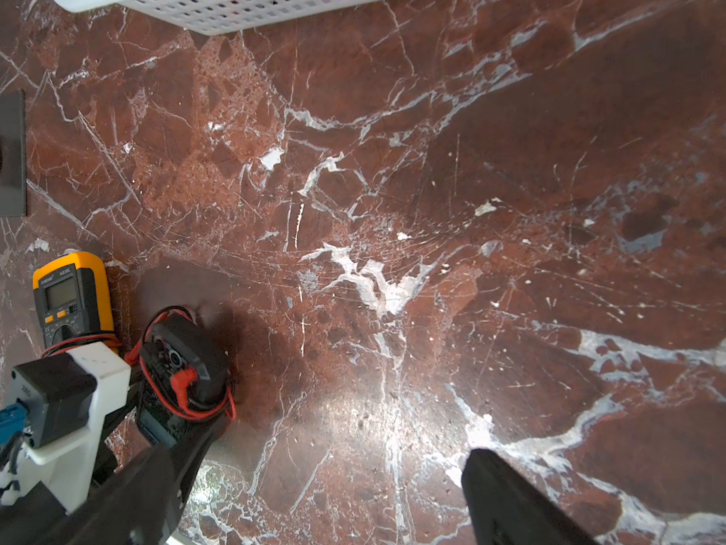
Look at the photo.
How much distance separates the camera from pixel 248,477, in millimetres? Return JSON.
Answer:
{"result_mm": 271}
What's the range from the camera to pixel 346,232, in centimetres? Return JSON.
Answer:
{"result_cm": 23.9}
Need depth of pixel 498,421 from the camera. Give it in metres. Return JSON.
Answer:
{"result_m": 0.216}
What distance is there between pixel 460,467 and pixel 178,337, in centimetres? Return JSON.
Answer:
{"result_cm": 21.1}
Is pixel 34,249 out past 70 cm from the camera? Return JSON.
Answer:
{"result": false}
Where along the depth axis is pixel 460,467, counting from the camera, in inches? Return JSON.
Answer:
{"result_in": 8.8}
